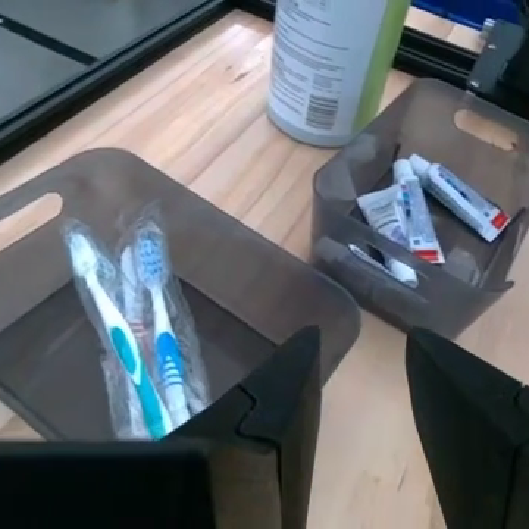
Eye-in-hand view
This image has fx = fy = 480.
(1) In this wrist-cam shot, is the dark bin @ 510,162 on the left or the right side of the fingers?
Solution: Right
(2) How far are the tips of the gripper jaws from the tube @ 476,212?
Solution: 12.8 inches
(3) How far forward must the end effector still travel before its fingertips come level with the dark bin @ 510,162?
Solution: 12.7 inches
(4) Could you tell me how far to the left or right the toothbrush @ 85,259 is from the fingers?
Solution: Left 5.8 inches
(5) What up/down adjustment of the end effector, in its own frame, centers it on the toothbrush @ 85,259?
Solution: Down 1.3 inches
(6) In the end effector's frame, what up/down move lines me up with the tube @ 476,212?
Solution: Down 1.5 inches
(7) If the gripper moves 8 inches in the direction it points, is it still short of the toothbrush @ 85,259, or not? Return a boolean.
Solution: False
